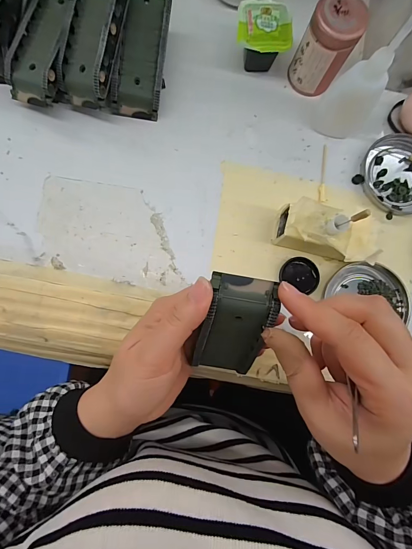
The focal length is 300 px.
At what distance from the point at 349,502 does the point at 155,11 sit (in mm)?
413

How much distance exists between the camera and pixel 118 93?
0.275m

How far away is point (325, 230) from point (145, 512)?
0.238 m

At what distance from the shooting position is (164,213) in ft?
0.934

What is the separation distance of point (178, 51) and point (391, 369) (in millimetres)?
317

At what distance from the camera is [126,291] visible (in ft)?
0.881

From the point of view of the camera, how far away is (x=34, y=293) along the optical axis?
0.254 meters

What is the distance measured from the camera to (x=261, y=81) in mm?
312

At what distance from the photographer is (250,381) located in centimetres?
26.6

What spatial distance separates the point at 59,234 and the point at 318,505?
0.292 meters

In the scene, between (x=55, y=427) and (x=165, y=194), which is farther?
(x=165, y=194)

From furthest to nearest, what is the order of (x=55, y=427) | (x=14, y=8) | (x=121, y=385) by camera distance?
1. (x=14, y=8)
2. (x=55, y=427)
3. (x=121, y=385)

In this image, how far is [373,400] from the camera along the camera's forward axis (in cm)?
15.4

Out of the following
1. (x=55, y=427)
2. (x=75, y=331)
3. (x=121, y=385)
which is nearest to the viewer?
(x=121, y=385)

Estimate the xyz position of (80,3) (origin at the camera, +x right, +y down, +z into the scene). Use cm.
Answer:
(-10.6, -22.7, 25.9)

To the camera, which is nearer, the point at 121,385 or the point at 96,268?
the point at 121,385

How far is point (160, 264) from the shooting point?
277 mm

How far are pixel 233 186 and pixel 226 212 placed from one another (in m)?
0.026

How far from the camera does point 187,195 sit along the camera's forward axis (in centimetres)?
28.9

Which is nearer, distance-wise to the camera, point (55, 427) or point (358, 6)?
point (55, 427)

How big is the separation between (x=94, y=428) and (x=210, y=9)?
37.6cm

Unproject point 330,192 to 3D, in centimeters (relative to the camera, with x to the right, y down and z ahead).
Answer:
(12.0, -7.9, 30.2)

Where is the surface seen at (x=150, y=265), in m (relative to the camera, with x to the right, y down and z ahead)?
(-0.051, -0.009, 0.277)
